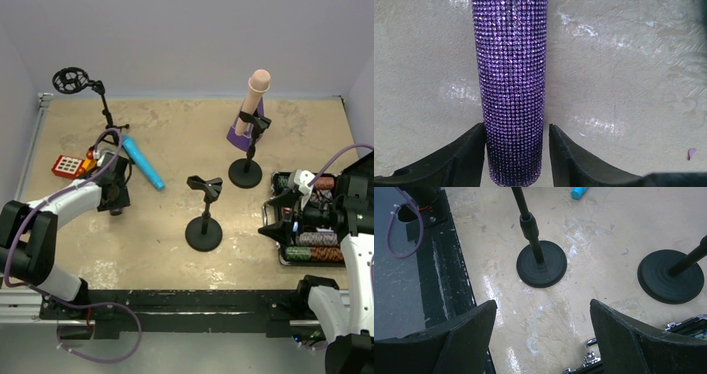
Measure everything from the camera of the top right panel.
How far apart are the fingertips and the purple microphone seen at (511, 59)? The purple microphone seen at (511, 59) is 5.7 cm away.
